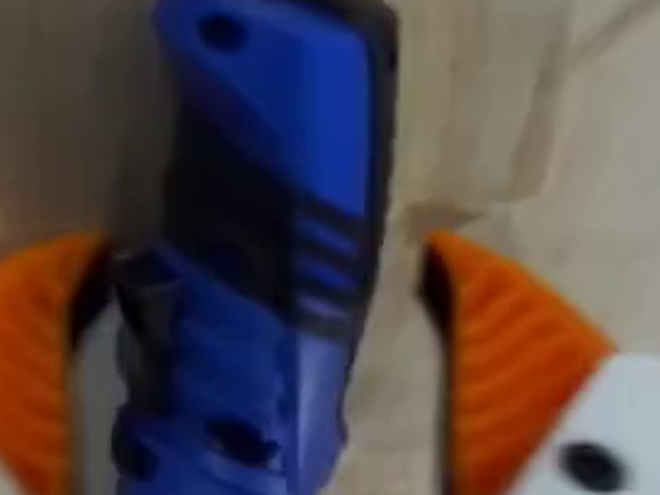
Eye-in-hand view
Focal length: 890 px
the depth at the spot at pixel x=90, y=272 in inches? Round it. Return JSON. Answer: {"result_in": 7}
Which of the spot at pixel x=224, y=219 and the spot at pixel x=418, y=168 is the camera farther from? Return JSON. Answer: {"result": "spot at pixel x=418, y=168"}
Need the farther of the spot at pixel x=411, y=71 and the spot at pixel x=559, y=229 from the camera. Return JSON. Answer: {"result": "spot at pixel x=559, y=229"}
